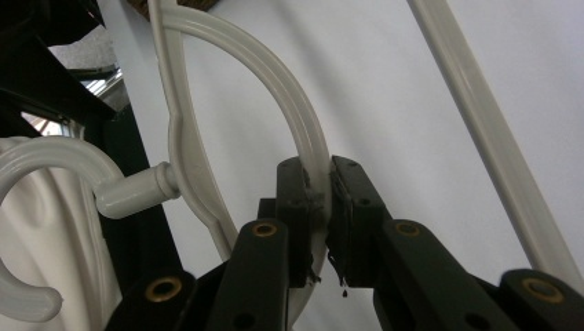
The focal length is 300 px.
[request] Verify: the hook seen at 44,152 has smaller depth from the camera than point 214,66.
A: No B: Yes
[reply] B
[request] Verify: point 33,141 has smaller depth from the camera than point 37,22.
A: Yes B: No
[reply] A
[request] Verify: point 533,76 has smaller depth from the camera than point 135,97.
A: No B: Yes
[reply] B
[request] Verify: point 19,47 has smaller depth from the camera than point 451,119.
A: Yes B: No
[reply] B
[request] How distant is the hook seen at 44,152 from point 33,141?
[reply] 0.5 cm
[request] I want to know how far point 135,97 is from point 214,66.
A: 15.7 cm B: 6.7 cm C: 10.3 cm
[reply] C
